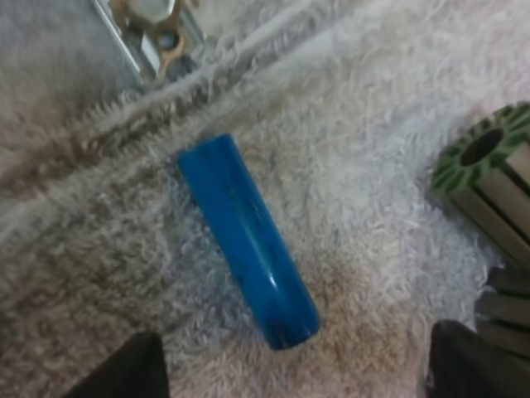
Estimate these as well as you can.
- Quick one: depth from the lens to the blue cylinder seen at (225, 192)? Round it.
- Approximately 6 inches.
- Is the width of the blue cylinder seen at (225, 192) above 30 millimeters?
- No.
